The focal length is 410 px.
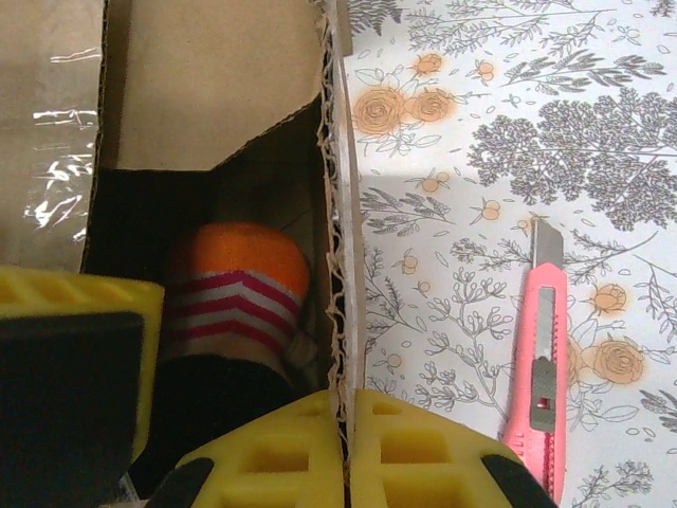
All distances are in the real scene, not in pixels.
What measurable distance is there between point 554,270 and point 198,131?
23.3 centimetres

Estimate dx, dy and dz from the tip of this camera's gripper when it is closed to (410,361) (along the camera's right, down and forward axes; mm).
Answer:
(46, 37, 186)

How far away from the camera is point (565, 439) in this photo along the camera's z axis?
24.1 centimetres

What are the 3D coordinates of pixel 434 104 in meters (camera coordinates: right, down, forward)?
(0.073, -0.118, 0.325)

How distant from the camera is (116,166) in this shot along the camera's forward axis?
0.434ft

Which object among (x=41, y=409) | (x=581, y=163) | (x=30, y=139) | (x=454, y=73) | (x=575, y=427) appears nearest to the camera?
(x=41, y=409)

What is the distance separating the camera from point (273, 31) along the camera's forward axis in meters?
0.14

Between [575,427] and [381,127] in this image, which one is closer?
[575,427]

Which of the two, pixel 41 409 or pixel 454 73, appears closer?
pixel 41 409

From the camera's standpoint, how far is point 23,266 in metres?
0.11

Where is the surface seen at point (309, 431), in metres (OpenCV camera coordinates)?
(-0.006, 0.032, 0.073)

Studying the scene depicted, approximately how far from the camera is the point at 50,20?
0.12 meters

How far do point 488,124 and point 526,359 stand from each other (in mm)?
173

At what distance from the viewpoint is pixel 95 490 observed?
2.94 inches

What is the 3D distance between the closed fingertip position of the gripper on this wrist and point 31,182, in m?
0.11

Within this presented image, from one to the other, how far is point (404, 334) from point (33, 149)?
0.753 feet

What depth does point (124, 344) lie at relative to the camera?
0.07 m

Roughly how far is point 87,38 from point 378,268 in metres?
0.22

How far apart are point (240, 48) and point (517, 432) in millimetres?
250

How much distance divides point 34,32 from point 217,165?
6.6 centimetres

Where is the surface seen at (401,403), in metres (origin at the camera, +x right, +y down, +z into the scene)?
(0.012, 0.030, 0.083)

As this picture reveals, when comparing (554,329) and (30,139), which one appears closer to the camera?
(30,139)

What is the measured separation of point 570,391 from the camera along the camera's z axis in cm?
25.5

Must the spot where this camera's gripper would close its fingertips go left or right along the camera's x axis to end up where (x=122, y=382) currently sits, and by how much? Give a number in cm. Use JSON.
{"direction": "left", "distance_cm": 4.0}

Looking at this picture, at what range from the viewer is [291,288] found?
8.71 inches

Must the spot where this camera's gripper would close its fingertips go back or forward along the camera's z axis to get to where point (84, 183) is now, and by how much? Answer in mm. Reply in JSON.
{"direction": "forward", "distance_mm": 21}

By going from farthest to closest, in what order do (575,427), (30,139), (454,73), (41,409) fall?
(454,73) > (575,427) > (30,139) > (41,409)
